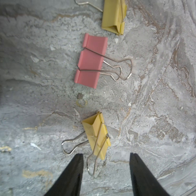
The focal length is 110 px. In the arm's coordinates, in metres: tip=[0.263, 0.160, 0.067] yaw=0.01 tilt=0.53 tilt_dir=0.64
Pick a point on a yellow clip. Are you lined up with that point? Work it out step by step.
Yellow clip: at (96, 134)
Where the gripper would land: (94, 137)
Error right in the image ≈ 0.002 m
Error up in the image ≈ 0.004 m
Image right, in the arm's axes = (cos(yaw), sin(yaw)) = (cos(0.01), sin(0.01)) = (1.000, 0.010)
Image up, in the arm's axes = (-sin(yaw), cos(yaw)) = (-0.010, 1.000)
Move = error right × image right + error up × image up = 0.002 × (1.000, 0.010) + 0.004 × (-0.010, 1.000) = (0.002, 0.004) m
Target = tip + move = (0.263, 0.160) + (0.002, 0.004) = (0.265, 0.164) m
Distance to move = √(0.002² + 0.004²) = 0.004 m
Lined up (within 0.02 m)? 0.004 < 0.02, so yes
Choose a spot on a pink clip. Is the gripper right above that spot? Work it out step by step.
Pink clip: at (91, 62)
Where the gripper would land: (94, 137)
Error right in the image ≈ -0.001 m
Error up in the image ≈ 0.080 m
Image right, in the arm's axes = (cos(yaw), sin(yaw)) = (cos(0.01), sin(0.01)) = (1.000, 0.010)
Image up, in the arm's axes = (-sin(yaw), cos(yaw)) = (-0.010, 1.000)
Move = error right × image right + error up × image up = -0.001 × (1.000, 0.010) + 0.080 × (-0.010, 1.000) = (-0.002, 0.080) m
Target = tip + move = (0.263, 0.160) + (-0.002, 0.080) = (0.261, 0.240) m
Distance to move = √((-0.002)² + 0.080²) = 0.080 m
Lined up (within 0.02 m)? 0.080 ≥ 0.02, so no
